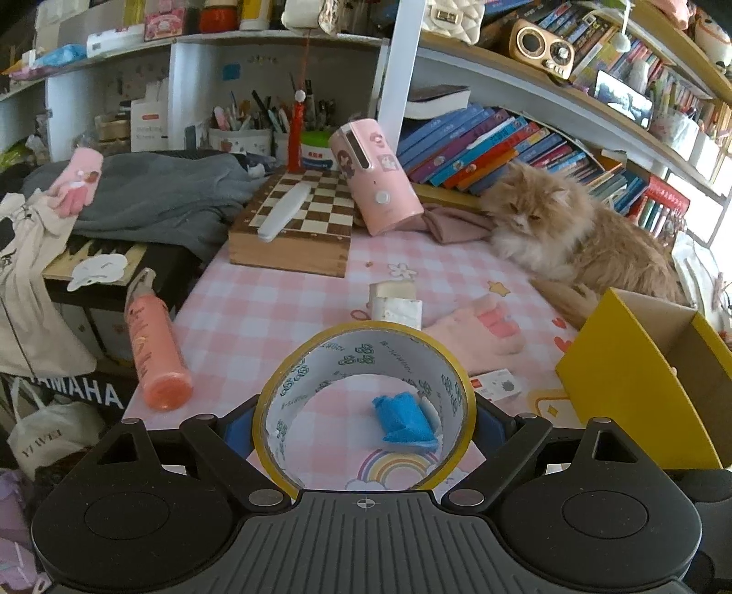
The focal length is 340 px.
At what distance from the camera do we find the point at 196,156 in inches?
19.05

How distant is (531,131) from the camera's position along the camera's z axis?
0.55m

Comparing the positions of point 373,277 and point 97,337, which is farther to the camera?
point 97,337

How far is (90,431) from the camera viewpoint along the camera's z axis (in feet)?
2.22

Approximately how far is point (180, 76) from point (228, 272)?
0.47 metres

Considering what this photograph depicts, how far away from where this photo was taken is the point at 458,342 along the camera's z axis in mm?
325

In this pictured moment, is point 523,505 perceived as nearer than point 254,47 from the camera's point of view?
Yes

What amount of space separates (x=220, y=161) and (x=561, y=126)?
0.78 meters

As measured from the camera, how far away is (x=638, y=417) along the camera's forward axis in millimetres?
218

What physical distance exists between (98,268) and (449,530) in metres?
0.44

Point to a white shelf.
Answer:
[525, 78]

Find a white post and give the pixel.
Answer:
[401,55]

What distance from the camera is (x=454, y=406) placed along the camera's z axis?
4.91 inches

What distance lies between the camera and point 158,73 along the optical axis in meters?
0.59

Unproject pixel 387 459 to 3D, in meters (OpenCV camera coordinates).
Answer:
(0.014, 0.109, 0.242)

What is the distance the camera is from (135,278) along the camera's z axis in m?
0.31

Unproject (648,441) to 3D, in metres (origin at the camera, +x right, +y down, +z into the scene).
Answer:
(0.235, 0.107, 0.201)

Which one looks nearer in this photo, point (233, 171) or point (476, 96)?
point (233, 171)

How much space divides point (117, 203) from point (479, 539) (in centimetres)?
54.2
